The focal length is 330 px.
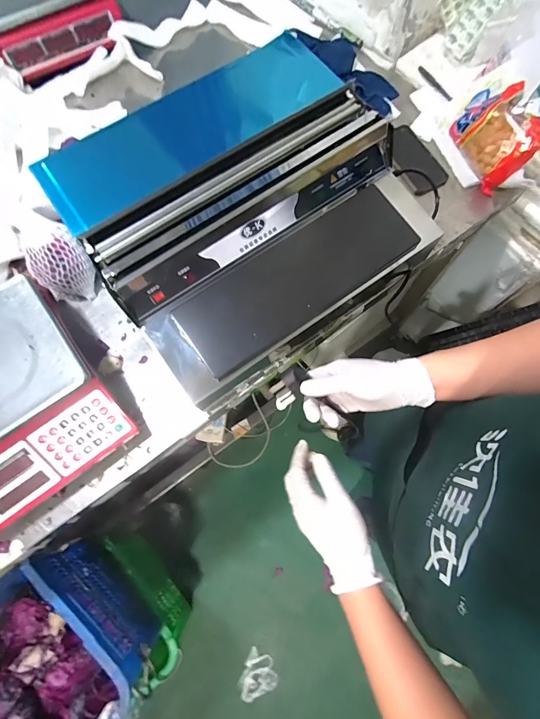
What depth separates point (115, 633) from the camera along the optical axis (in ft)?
2.277

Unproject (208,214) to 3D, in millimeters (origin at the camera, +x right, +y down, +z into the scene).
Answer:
(-86, -203, 487)

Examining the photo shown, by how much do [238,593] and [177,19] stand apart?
1.648 meters

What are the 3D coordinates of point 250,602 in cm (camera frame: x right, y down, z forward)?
(-6.4, 83.3, 109.5)

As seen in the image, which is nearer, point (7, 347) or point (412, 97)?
point (7, 347)

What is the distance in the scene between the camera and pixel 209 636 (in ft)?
3.588

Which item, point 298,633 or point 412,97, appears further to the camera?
point 298,633

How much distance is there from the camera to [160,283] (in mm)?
500

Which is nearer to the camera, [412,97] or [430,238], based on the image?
[430,238]

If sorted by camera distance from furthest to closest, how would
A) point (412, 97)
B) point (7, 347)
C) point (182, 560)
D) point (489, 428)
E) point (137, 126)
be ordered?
point (182, 560) > point (412, 97) > point (137, 126) > point (7, 347) > point (489, 428)

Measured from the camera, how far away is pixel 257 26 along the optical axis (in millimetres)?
843

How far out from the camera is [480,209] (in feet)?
2.193

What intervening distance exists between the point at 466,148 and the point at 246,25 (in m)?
0.609

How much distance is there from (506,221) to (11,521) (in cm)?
111.2

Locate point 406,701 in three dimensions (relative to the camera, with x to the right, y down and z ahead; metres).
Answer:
(0.118, 0.296, 0.272)

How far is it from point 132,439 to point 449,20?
43.63 inches

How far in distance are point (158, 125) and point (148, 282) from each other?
0.293 metres

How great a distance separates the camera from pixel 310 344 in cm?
60.0

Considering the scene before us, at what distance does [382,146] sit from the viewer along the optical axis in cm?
56.1

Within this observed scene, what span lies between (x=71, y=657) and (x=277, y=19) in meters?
1.600

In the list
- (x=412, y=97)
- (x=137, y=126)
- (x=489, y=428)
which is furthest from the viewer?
(x=412, y=97)

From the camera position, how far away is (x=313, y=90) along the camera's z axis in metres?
0.564

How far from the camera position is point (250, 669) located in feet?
3.456
